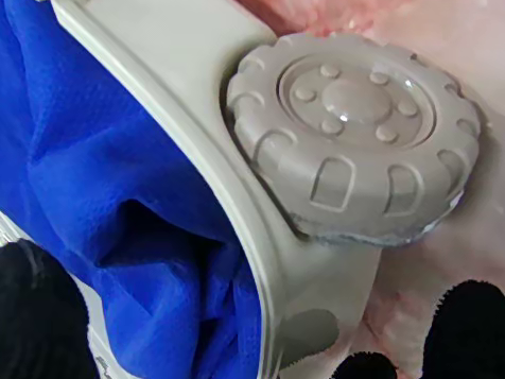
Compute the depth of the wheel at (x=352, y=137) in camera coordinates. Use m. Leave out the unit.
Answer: 0.12
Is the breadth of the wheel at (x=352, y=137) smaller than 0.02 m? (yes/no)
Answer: No.
